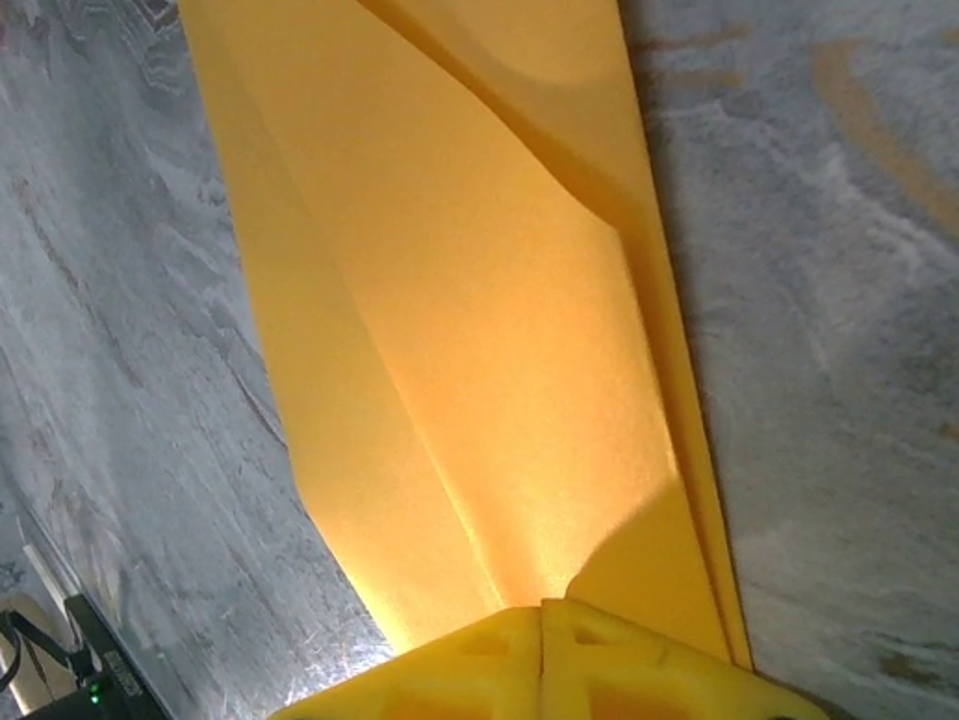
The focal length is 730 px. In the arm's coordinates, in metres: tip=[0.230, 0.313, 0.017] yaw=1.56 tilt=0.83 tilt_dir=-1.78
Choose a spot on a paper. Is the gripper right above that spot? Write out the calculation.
Paper: at (460, 292)
Where the gripper would land: (558, 631)
Offset right in the picture ≈ -0.010 m
Offset up in the picture ≈ 0.045 m
Picture right, in the arm's axes = (cos(yaw), sin(yaw)) = (cos(1.56), sin(1.56)) = (0.011, 1.000)
Picture up, in the arm's axes = (-sin(yaw), cos(yaw)) = (-1.000, 0.011)
Move = offset right · picture right + offset up · picture up = -0.010 · (0.011, 1.000) + 0.045 · (-1.000, 0.011) = (-0.045, -0.010) m
Target = tip + move = (0.230, 0.313) + (-0.045, -0.010) = (0.185, 0.303) m
Length of the move = √((-0.045)² + (-0.010)²) = 0.046 m
Lined up (within 0.02 m)? 0.046 ≥ 0.02, so no
